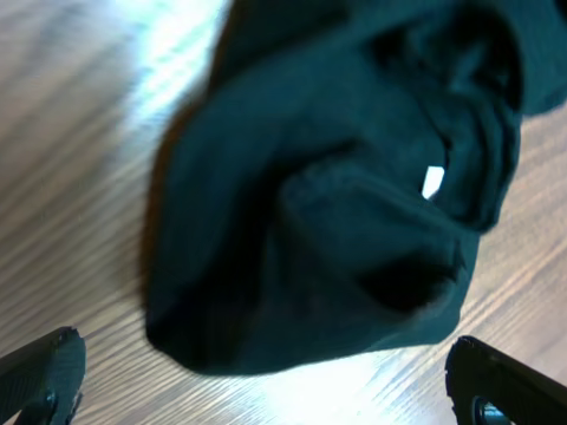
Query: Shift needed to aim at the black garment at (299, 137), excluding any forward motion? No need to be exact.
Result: right by 2 centimetres and up by 2 centimetres
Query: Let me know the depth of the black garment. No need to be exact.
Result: about 21 centimetres
